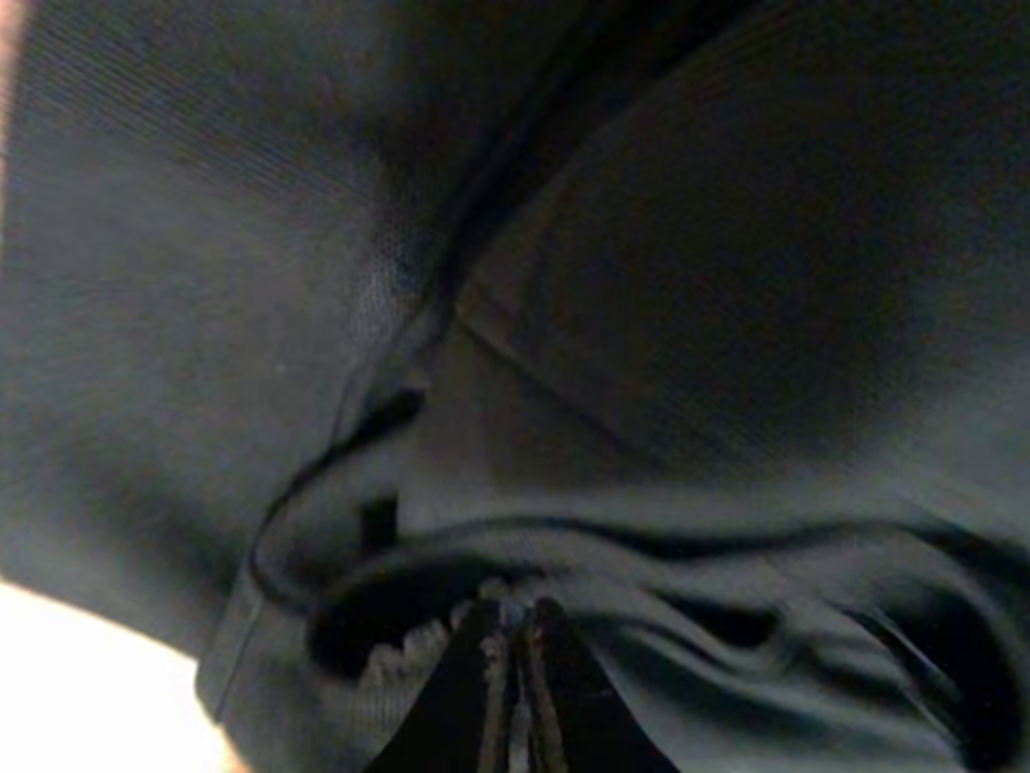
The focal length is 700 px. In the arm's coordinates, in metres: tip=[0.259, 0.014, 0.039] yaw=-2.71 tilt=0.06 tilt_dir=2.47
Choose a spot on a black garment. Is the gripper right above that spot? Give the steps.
Black garment: at (408, 297)
Going straight down, the gripper lands at: (504, 454)
Error right in the image ≈ -0.016 m
Error up in the image ≈ 0.029 m
Image right, in the arm's axes = (cos(yaw), sin(yaw)) = (cos(-2.71), sin(-2.71)) = (-0.908, -0.418)
Image up, in the arm's axes = (-sin(yaw), cos(yaw)) = (0.418, -0.908)
Move = error right × image right + error up × image up = -0.016 × (-0.908, -0.418) + 0.029 × (0.418, -0.908) = (0.027, -0.020) m
Goal = tip + move = (0.259, 0.014) + (0.027, -0.020) = (0.286, -0.006) m
Length of the move = √(0.027² + (-0.020)²) = 0.034 m
Lined up (within 0.02 m)? 0.034 ≥ 0.02, so no
